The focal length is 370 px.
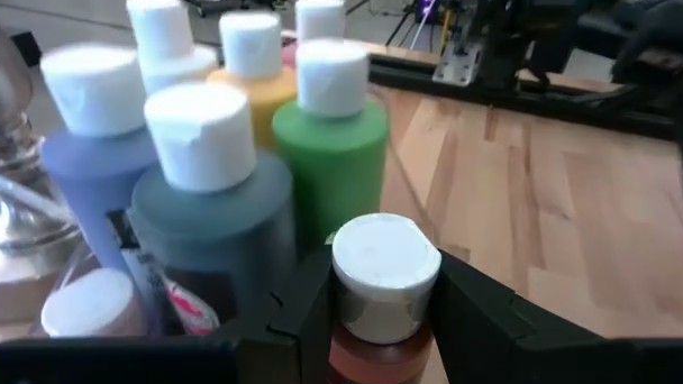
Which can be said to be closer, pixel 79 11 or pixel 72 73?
pixel 72 73

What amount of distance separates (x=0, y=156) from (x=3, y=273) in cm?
6.8

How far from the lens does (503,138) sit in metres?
0.43

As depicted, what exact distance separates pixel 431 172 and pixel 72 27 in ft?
13.87

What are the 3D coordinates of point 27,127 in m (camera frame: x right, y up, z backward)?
(-0.185, 0.038, -0.215)

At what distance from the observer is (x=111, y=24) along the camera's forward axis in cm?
351.4

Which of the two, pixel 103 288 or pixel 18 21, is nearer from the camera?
pixel 103 288

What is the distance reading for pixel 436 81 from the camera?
49.9 cm

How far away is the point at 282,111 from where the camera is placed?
0.15m

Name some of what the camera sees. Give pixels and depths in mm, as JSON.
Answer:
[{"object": "white cap", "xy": [385, 257], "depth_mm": 90}]

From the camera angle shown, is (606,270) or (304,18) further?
(606,270)

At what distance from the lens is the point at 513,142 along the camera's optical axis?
16.55 inches

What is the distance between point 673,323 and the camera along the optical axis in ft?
0.79

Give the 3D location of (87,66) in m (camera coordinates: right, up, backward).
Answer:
(-0.079, 0.039, -0.113)

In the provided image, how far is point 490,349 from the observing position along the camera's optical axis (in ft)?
0.22

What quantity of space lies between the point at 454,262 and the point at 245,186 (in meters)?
0.06

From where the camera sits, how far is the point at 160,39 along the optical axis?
18.1 cm

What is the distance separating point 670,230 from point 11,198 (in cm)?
49.5
